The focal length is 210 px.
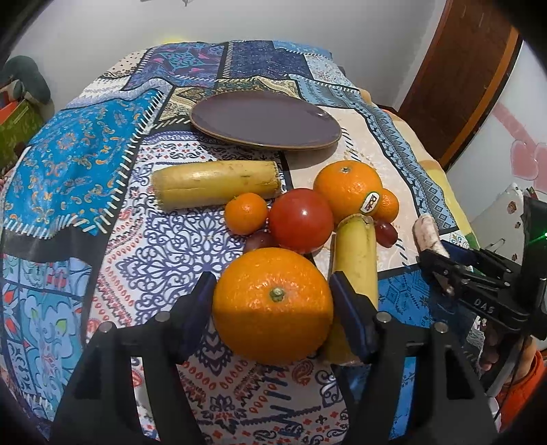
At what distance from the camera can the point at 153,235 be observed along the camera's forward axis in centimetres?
15.1

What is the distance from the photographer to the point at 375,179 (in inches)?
6.34

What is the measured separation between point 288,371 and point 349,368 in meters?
0.04

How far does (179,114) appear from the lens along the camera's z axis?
0.807 feet

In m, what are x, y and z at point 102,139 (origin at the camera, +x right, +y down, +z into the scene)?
(-0.223, -0.106, 0.190)

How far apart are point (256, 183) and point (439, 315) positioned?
22.1 cm

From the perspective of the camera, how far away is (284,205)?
0.484 feet

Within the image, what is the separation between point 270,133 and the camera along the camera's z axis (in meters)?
0.24

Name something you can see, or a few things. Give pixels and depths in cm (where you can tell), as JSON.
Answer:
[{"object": "empty purple plate", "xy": [265, 119], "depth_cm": 26.6}, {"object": "large orange", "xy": [272, 305], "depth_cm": 9.1}, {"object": "tomato", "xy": [301, 219], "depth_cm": 14.3}, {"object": "wooden door", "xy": [454, 89]}]

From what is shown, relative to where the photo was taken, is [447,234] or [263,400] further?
[447,234]

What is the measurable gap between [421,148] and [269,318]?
0.43m

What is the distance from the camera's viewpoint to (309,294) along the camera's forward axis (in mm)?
96

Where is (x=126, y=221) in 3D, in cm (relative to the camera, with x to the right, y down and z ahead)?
(-13.1, 0.1, 15.4)

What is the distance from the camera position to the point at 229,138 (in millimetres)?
186

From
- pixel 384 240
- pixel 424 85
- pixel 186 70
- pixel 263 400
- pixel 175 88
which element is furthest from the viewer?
pixel 424 85

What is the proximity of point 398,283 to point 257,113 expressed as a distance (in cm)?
27.4

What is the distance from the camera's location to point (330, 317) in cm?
9.7

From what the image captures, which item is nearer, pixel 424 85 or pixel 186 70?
pixel 186 70
